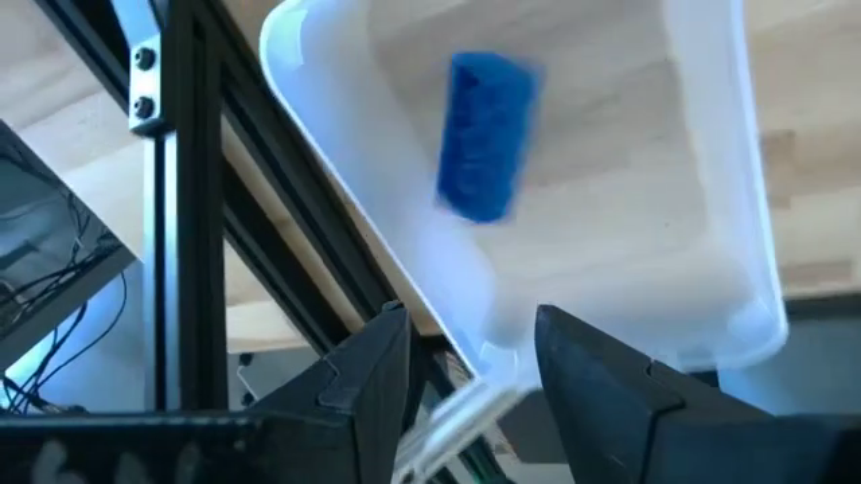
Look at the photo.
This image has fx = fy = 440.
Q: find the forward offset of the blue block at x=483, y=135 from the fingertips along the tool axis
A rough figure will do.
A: 9 centimetres in the pointing direction.
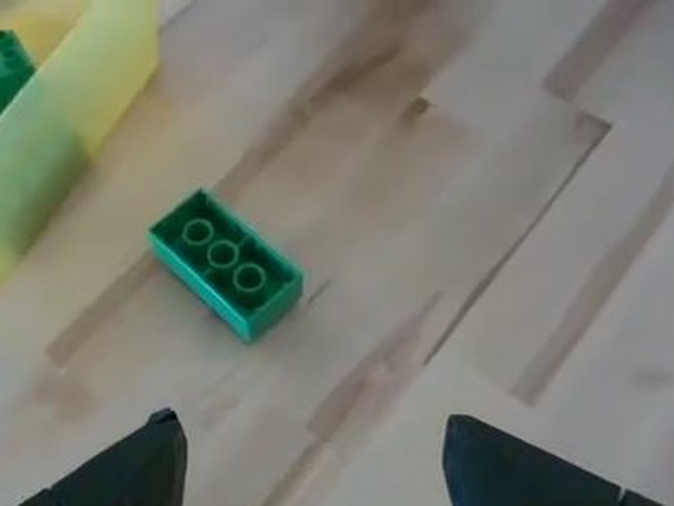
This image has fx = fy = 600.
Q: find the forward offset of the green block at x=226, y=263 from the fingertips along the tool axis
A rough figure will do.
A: 15 centimetres in the pointing direction.
